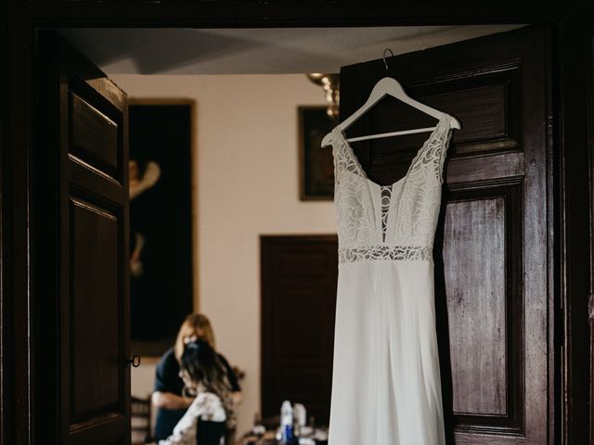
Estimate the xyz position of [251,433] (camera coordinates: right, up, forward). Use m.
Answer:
(-0.33, -1.53, 6.26)

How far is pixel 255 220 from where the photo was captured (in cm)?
837

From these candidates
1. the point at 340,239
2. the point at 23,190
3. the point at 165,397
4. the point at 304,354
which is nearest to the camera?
the point at 23,190

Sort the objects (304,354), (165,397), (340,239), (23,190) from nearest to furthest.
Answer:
(23,190) → (340,239) → (165,397) → (304,354)

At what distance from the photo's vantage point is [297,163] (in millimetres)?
8367

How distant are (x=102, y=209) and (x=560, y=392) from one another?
1.65 metres

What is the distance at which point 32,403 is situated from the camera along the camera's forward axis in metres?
2.45

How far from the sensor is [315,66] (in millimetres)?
3160

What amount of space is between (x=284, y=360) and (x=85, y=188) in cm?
569

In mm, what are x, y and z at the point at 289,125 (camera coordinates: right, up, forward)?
(-77, 941, 8391)

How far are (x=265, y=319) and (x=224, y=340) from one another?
448mm

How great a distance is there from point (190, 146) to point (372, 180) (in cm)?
563

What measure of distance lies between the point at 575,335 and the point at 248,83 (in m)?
6.39

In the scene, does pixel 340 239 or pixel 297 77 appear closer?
pixel 340 239

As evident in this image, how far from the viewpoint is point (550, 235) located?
8.17 feet

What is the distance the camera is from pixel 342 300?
2.89 metres

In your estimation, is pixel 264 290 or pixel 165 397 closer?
pixel 165 397

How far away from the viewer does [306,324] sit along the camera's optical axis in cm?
839

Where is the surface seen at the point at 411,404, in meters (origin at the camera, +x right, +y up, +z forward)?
(0.35, -0.56, 2.63)

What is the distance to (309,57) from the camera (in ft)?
10.0

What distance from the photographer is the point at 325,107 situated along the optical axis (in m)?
8.38

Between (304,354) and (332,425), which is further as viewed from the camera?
(304,354)

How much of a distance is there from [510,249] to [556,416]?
19.8 inches
